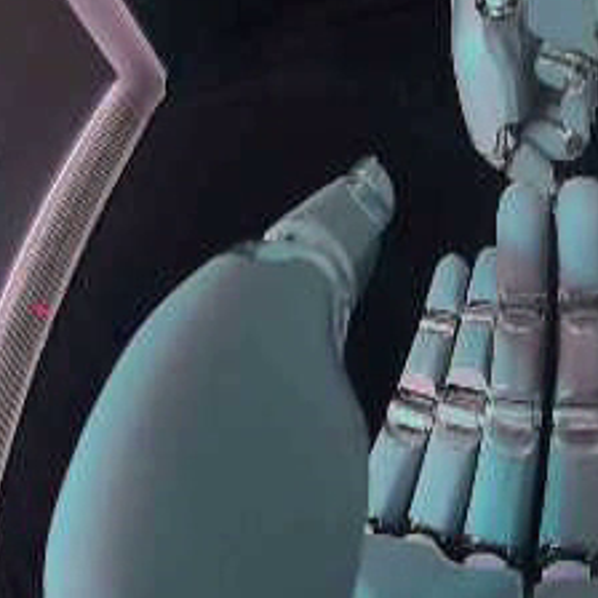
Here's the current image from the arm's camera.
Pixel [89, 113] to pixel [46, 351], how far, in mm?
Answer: 723 millimetres
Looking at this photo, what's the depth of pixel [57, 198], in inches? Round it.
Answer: 45 inches
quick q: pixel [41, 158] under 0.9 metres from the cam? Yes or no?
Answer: No
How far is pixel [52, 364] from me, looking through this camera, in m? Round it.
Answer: 1.06 metres
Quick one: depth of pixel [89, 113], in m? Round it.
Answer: 1.23 metres
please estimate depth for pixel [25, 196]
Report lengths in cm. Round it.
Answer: 106 centimetres
